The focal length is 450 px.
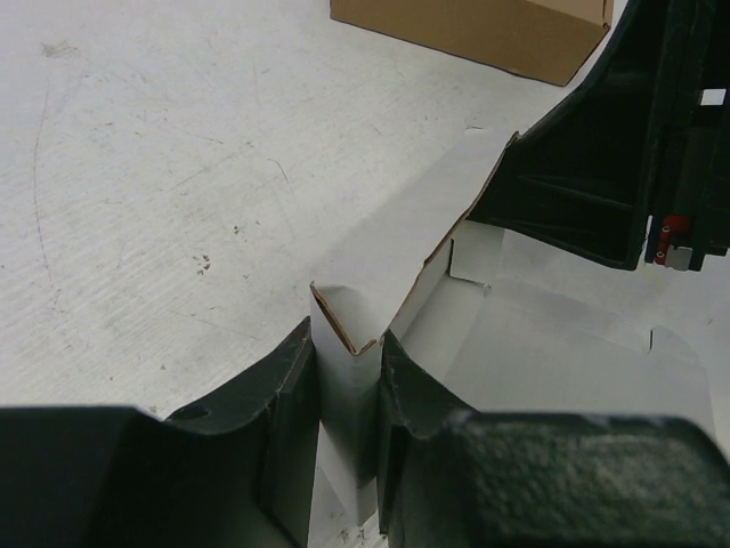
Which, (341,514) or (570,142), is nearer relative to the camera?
(341,514)

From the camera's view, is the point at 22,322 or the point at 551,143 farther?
the point at 22,322

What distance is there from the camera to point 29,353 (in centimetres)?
20.7

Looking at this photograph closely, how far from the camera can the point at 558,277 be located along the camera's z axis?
26.3 cm

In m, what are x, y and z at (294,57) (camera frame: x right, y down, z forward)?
(-0.046, -0.149, 0.300)

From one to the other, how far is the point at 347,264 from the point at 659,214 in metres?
0.104

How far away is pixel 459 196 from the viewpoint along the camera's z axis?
0.155 m

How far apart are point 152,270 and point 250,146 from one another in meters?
0.093

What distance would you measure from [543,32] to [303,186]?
188 mm

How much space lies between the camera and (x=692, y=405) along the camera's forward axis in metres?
0.242

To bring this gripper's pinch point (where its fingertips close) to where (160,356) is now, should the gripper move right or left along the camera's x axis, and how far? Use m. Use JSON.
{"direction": "left", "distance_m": 0.092}

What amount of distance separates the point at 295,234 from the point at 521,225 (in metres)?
0.122

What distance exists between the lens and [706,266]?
282 mm

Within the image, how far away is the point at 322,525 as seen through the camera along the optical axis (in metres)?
0.076

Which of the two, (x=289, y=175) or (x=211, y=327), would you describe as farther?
(x=289, y=175)

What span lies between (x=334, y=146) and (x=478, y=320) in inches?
5.32

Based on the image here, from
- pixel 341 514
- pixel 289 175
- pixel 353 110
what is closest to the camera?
pixel 341 514

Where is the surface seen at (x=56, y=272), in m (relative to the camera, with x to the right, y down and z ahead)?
(-0.154, -0.003, 0.223)

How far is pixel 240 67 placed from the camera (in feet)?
0.951

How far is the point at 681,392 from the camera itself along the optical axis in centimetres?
24.4

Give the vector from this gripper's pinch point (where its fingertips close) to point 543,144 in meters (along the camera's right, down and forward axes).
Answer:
(0.069, -0.065, 0.009)

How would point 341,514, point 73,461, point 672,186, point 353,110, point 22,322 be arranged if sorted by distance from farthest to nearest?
1. point 353,110
2. point 22,322
3. point 672,186
4. point 341,514
5. point 73,461

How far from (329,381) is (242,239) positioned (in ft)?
0.553

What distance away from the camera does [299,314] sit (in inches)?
9.16

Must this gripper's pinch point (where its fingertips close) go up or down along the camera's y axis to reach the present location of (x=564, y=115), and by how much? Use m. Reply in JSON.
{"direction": "up", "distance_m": 0.071}

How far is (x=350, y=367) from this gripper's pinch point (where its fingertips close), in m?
0.047

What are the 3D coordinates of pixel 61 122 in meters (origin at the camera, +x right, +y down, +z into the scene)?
(-0.174, -0.090, 0.256)
